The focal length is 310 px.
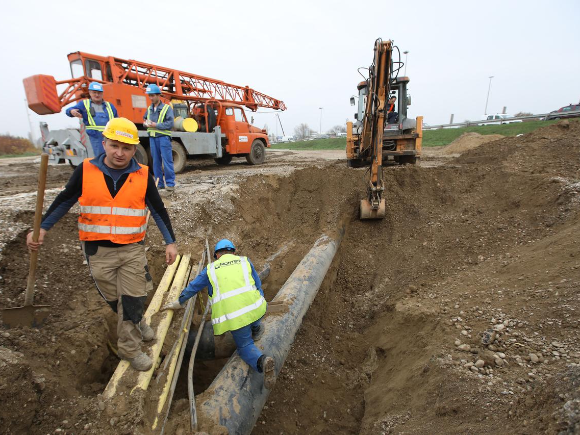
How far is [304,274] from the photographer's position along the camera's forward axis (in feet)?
13.8

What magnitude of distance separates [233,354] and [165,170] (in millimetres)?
4593

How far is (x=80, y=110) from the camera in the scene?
512cm

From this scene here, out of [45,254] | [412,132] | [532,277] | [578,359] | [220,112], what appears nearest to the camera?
[578,359]

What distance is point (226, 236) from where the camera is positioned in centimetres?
572

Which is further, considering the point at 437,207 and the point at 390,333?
the point at 437,207

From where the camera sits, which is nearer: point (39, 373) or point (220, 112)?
point (39, 373)

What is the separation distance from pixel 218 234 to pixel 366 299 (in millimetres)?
2819

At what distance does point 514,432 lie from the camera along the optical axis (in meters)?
1.71

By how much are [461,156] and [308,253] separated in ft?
22.5

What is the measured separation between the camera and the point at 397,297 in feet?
13.8

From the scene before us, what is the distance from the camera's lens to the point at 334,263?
553cm

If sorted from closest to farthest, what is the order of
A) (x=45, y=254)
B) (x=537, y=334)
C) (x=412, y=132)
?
(x=537, y=334) < (x=45, y=254) < (x=412, y=132)

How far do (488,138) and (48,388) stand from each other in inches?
756

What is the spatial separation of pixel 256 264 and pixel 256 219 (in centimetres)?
156

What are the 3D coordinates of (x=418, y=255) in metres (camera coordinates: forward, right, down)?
(5.08, 2.10, 0.63)

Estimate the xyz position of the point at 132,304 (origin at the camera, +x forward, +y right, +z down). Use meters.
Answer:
(2.56, -1.34, 0.74)

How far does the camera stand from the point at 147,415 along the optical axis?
2.24 meters

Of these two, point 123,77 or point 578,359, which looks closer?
point 578,359

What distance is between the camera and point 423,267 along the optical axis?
15.3 ft

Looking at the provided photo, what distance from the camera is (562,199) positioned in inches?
183

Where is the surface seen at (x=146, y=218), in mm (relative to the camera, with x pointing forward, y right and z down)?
(2610, -1247, 5)

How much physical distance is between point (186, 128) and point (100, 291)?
25.3 ft
